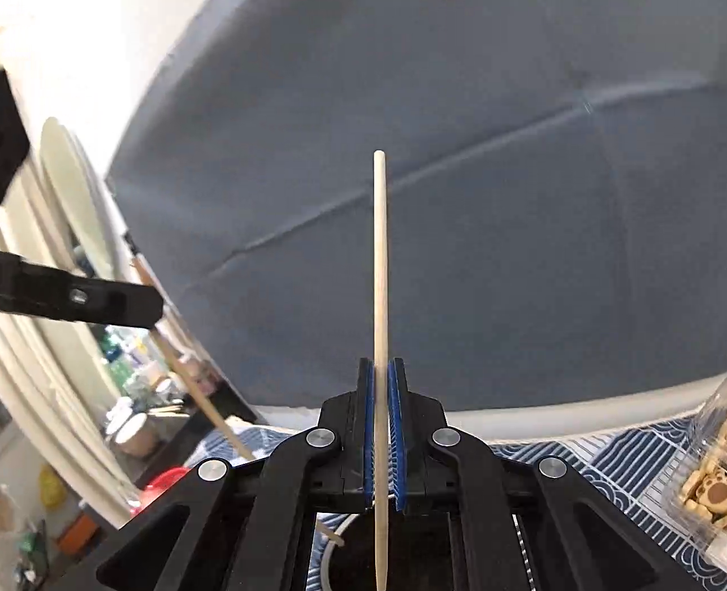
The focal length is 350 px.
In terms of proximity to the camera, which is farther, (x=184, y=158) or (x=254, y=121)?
(x=184, y=158)

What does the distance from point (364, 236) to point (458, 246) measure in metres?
0.10

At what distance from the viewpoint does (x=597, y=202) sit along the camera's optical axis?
0.22 meters

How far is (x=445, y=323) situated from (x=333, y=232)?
15.1 centimetres

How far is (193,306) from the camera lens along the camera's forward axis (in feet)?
2.07

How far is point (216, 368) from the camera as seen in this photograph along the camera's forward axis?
750 mm

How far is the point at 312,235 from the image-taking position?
1.230ft

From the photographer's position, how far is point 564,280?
26.9cm

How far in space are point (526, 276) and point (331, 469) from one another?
26.7 cm

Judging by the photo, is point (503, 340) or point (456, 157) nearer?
point (456, 157)

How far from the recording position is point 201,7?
26.4 centimetres

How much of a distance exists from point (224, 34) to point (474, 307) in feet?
1.30

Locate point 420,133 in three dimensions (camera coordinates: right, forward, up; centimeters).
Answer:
(4.6, 25.9, 13.2)

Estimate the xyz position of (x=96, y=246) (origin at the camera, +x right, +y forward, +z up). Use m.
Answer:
(-0.985, 0.994, 0.169)

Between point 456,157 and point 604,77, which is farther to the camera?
point 456,157

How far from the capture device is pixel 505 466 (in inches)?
2.80

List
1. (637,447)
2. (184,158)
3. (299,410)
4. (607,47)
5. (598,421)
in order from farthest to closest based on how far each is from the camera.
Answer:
(299,410) → (184,158) → (598,421) → (637,447) → (607,47)

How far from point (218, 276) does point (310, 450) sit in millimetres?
497

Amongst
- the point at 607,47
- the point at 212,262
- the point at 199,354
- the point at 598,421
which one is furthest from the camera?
the point at 199,354

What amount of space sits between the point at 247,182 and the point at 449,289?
0.26 m

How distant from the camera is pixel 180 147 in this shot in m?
0.40

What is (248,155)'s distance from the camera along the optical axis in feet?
1.17

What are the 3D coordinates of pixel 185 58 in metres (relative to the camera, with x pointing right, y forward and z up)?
(-0.224, 0.315, 0.290)
